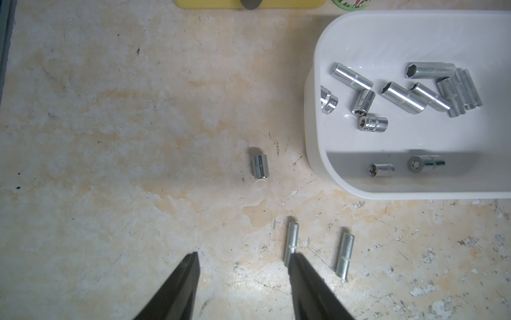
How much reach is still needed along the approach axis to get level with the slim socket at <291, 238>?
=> I'd say 8 cm.
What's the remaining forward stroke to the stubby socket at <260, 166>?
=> Around 12 cm forward.
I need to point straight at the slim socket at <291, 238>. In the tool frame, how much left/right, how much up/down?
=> Move the gripper 5 cm to the right and 8 cm down.
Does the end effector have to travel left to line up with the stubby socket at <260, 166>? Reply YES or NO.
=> NO
